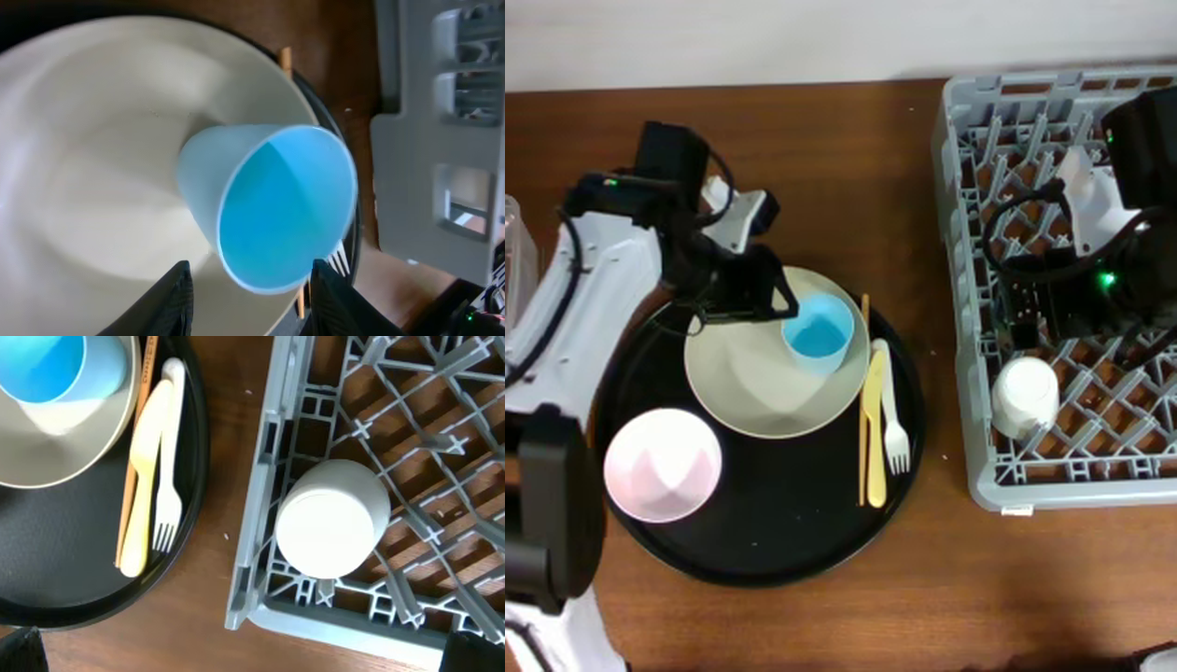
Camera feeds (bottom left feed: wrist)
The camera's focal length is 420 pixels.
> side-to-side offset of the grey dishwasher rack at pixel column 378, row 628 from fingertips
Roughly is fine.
11 centimeters right.
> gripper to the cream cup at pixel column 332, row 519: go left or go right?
Right.
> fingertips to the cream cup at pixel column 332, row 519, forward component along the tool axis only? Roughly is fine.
14 centimeters.
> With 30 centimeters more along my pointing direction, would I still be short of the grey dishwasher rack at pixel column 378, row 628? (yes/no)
No.
